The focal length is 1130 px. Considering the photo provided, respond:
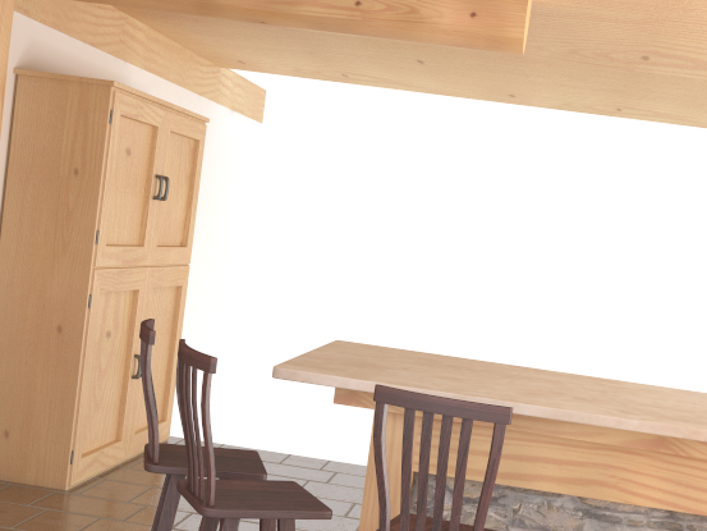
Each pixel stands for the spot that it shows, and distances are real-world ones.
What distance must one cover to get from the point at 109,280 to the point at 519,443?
148 inches

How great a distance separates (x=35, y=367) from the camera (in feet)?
22.3

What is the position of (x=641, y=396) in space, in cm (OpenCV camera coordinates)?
(112, 51, 434)

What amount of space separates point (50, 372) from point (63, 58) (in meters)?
2.03

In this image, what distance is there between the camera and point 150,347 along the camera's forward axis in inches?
155

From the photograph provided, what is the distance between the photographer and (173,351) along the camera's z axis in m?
8.41

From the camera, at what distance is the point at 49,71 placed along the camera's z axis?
7.23 m

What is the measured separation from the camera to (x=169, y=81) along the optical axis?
9326 millimetres

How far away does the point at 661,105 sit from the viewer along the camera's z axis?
888 centimetres

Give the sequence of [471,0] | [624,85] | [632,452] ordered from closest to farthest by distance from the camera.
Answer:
[632,452], [471,0], [624,85]

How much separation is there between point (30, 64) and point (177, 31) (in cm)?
197

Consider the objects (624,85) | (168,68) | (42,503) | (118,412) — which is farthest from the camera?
(168,68)

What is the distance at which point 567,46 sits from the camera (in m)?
6.99

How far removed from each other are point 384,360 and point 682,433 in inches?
50.4

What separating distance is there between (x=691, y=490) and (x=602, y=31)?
3345mm

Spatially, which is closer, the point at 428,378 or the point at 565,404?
the point at 565,404

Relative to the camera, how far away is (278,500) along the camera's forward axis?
3.65 meters

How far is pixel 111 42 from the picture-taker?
26.6 ft

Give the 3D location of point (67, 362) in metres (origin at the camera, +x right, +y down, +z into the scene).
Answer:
(-1.67, 0.57, 6.77)

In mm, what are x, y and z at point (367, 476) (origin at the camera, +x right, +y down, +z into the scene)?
(50, 738, 3947)

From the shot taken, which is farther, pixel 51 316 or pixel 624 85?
pixel 624 85

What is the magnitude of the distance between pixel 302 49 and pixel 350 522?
3.74m

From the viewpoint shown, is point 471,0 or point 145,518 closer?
point 471,0
